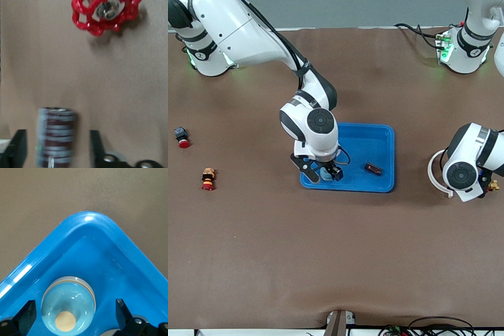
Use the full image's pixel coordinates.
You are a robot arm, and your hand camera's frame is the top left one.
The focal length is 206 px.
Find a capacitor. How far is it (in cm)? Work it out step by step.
Location: (56, 137)
Opposite edges: (37, 137), (75, 140)
Apparent size = sqrt((75 - 37)^2 + (140 - 137)^2) = 38 px
Physical size ≈ 3.3 cm
Distance = focal length * physical size / apparent size = 206 * 3.3 / 38 = 17.9 cm
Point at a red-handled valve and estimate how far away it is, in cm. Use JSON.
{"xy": [106, 0], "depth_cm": 12.8}
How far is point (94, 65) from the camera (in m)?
0.175
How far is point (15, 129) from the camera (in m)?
0.211
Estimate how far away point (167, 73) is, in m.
0.149
